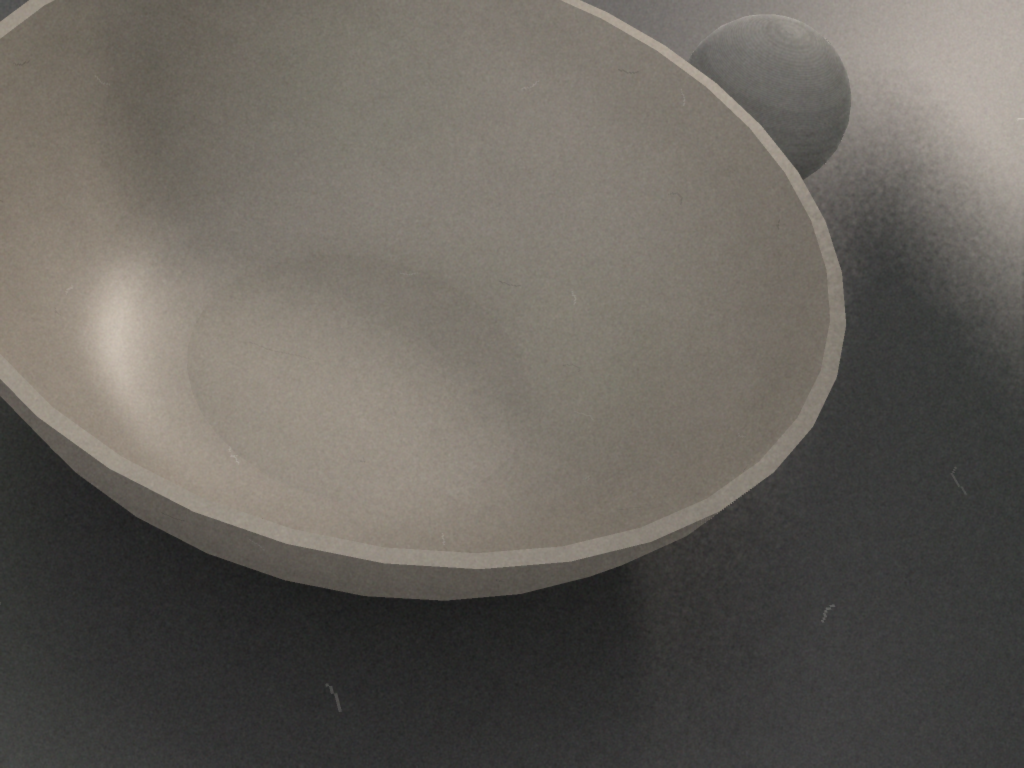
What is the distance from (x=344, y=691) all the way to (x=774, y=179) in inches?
5.17

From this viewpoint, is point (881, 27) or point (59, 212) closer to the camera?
point (59, 212)

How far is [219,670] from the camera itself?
30.8 cm

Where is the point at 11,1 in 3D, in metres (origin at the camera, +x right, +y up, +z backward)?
(-0.114, 0.087, -0.421)

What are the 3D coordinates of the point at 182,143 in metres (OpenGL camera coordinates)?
(-0.067, 0.049, -0.373)

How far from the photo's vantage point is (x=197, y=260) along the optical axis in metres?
0.368

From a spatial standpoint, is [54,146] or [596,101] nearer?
[54,146]

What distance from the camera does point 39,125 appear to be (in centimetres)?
34.7

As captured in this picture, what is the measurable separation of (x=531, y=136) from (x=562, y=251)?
0.026 m

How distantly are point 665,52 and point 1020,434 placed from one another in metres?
0.111

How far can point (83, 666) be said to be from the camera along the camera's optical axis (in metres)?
0.302

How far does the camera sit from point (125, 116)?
0.364m

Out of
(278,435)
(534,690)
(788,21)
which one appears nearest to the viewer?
(534,690)

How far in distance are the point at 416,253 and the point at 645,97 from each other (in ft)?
0.188

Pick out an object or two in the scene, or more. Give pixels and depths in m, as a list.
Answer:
- bowl (402, 283): 0.378 m

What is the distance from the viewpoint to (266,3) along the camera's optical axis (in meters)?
0.379

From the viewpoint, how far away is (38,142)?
0.346 meters

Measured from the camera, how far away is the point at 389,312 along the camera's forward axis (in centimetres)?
37.1
